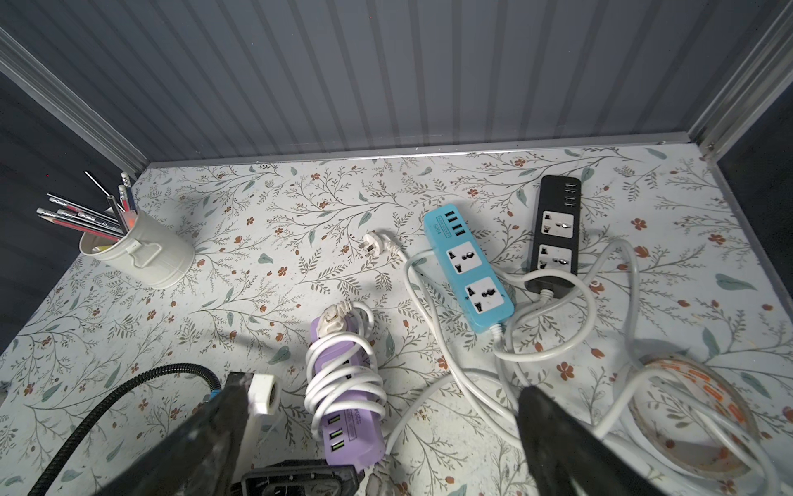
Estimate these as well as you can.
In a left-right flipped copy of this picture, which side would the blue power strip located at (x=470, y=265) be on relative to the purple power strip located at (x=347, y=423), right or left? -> left
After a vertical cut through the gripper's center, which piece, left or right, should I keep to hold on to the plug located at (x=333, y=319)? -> left
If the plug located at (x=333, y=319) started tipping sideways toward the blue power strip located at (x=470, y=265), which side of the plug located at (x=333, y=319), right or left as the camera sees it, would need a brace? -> right
